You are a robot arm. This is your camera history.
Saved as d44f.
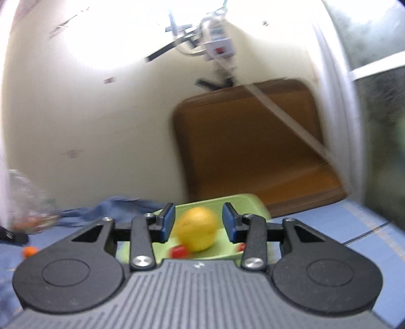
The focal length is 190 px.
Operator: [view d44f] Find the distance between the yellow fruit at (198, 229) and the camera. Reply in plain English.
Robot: 237 mm, roughly.
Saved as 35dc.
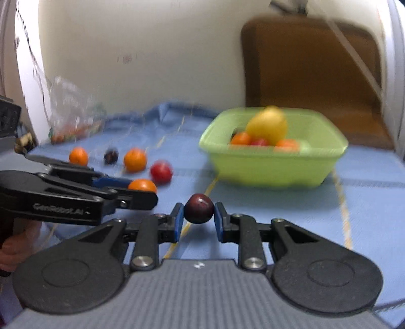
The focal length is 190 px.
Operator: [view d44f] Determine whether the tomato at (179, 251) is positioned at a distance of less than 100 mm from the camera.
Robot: no
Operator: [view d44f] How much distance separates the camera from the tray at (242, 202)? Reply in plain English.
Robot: The depth is 307 mm.
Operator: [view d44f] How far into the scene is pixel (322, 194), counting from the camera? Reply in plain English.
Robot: 312 mm from the camera.
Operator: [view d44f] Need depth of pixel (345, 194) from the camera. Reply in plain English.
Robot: It's about 288 mm away.
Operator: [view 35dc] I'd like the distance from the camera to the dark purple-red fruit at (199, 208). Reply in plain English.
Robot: The depth is 140 mm.
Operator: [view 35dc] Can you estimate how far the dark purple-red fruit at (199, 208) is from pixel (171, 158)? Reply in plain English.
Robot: They're about 185 mm apart.
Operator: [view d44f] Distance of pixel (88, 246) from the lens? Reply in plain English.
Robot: That's 58 mm.
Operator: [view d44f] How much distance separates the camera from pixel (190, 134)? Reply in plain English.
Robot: The camera is 439 mm from pixel (190, 134).
